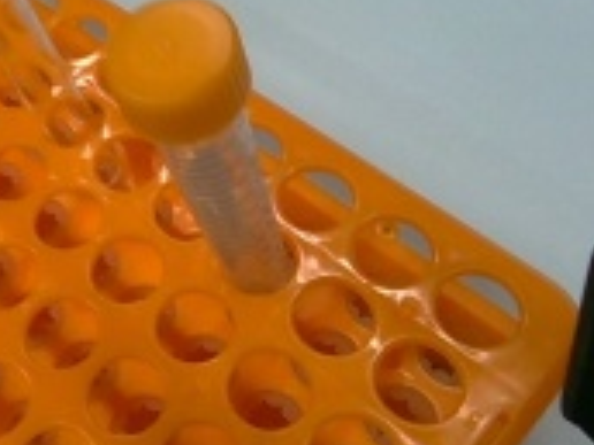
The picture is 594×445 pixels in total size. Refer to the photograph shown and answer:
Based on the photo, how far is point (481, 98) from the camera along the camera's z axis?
0.885 ft

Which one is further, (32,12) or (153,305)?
(32,12)

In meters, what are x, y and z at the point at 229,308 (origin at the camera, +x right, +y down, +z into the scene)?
(-0.016, 0.020, 0.178)

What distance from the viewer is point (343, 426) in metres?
0.168

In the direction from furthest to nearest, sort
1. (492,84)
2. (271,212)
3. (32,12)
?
(492,84) > (32,12) > (271,212)

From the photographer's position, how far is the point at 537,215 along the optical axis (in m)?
0.248

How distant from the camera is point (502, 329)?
18.0 centimetres

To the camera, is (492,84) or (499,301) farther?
(492,84)

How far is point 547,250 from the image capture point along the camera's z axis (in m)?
0.242

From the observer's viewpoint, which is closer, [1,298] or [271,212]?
[271,212]

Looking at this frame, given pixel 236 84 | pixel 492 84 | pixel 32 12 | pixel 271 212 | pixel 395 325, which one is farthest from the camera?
pixel 492 84

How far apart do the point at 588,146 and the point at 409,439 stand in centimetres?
13.5

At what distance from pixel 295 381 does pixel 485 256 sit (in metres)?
0.053

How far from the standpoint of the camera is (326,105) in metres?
0.268

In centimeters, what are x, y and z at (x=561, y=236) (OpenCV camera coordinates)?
(7.5, 0.4, 24.4)

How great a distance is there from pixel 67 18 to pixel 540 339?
156mm

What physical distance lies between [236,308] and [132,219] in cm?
3.6

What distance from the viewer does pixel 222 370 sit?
17.0cm

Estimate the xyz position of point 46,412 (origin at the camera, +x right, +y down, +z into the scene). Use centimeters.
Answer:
(-5.6, 4.3, 16.2)

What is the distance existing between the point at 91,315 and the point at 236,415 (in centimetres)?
4.2

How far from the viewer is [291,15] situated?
0.945ft

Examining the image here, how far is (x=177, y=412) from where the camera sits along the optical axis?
0.542 ft

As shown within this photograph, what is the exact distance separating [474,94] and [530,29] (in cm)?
3.6
